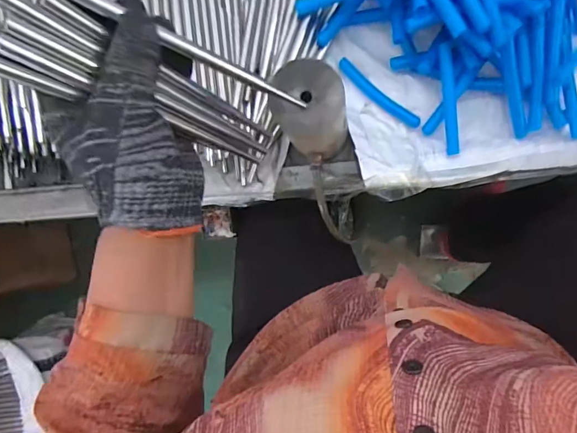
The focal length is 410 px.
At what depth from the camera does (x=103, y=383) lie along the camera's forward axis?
276 mm

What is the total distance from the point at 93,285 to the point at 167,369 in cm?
7.6

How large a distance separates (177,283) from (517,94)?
35.5cm

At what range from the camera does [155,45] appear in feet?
0.855

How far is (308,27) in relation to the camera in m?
0.440

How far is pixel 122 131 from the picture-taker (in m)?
0.245

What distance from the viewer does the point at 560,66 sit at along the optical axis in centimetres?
37.7

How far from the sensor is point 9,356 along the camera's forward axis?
32.36 inches

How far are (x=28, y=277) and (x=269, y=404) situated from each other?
93.7 cm

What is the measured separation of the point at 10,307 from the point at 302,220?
773 millimetres

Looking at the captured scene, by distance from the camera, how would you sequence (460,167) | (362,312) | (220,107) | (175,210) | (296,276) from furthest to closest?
(296,276), (460,167), (362,312), (220,107), (175,210)

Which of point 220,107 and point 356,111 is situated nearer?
point 220,107

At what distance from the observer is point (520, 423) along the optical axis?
0.617 ft

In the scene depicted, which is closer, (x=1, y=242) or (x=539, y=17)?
(x=539, y=17)

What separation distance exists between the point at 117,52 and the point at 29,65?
44mm

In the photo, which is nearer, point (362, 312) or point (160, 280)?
point (160, 280)

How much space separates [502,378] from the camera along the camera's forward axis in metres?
0.217

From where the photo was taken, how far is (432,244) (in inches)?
35.28

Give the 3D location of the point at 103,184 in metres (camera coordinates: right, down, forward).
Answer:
(-0.108, -0.018, 0.258)

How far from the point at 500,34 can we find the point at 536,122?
0.323ft

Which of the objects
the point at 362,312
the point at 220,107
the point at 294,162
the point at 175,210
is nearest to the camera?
the point at 175,210

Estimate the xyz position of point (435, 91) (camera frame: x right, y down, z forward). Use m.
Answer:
(0.155, -0.130, 0.424)

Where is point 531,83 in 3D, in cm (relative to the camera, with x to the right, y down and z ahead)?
(23.7, -12.9, 38.4)
